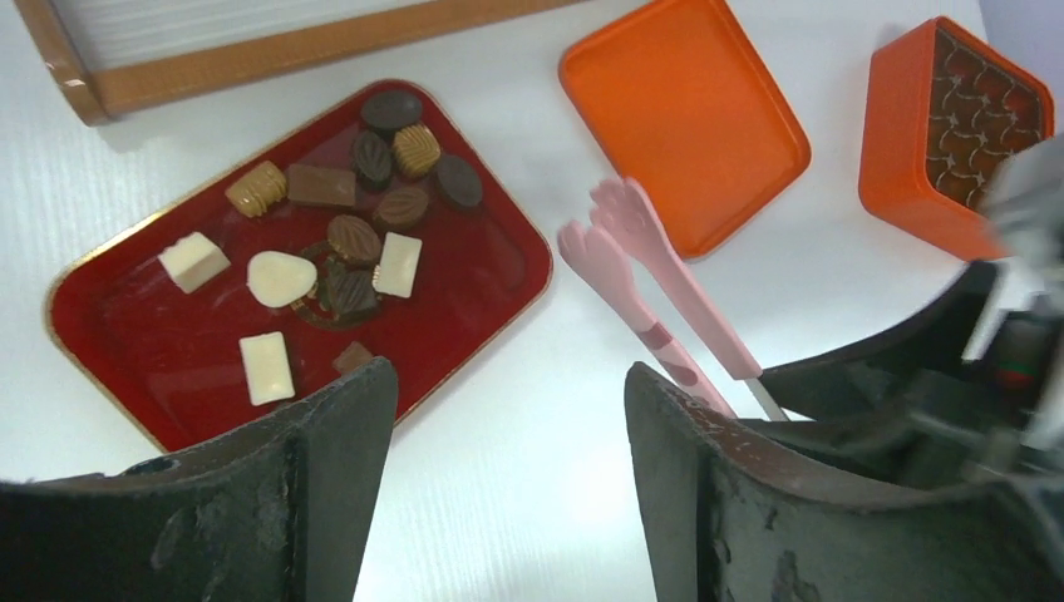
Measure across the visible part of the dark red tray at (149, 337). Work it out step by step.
Actual span ≈ 24.0 cm
Opposite edges: (125, 408), (497, 183)
Span in pixels = √((497 − 125)² + (408 − 183)²) = 435 px
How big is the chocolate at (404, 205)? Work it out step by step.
Actual span ≈ 3.0 cm
Opposite edges: (389, 229), (416, 188)
Span in pixels = √((416 − 389)² + (229 − 188)²) = 49 px
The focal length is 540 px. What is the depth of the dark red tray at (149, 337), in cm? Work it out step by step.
Depth = focal length × actual span ÷ span in pixels = 540 × 24.0 ÷ 435 = 29.8 cm
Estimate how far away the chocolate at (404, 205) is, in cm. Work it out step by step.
Depth = focal length × actual span ÷ span in pixels = 540 × 3.0 ÷ 49 = 33.1 cm
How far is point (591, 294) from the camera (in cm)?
38.7
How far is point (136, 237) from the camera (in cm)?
27.8
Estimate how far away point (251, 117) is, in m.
0.317
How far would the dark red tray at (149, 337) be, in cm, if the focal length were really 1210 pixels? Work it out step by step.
Depth = focal length × actual span ÷ span in pixels = 1210 × 24.0 ÷ 435 = 66.8 cm
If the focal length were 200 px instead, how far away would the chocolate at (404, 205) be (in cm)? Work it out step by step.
Depth = focal length × actual span ÷ span in pixels = 200 × 3.0 ÷ 49 = 12.2 cm
